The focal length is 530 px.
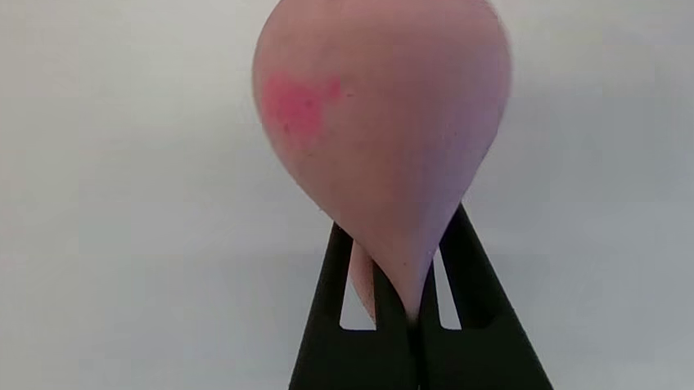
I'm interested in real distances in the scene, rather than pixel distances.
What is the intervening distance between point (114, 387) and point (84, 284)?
0.146ft

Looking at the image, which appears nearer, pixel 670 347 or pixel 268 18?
pixel 268 18

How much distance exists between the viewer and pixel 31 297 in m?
0.20

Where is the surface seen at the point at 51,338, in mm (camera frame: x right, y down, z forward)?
(-117, 57, 207)

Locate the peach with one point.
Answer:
(381, 108)

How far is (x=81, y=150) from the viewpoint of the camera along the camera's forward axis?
7.65 inches

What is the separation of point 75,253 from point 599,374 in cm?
21.3

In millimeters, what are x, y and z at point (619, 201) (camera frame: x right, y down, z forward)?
(104, 2, 202)

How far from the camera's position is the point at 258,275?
0.20m

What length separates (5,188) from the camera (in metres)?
0.20

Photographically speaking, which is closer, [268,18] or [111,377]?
[268,18]

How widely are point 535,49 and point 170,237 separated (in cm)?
15.3

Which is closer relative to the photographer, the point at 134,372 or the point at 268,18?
the point at 268,18

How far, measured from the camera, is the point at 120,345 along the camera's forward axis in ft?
0.68

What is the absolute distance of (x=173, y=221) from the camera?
20.0cm

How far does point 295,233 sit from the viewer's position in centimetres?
20.2

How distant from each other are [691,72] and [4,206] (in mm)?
262

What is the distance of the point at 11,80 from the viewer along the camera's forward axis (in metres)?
0.19
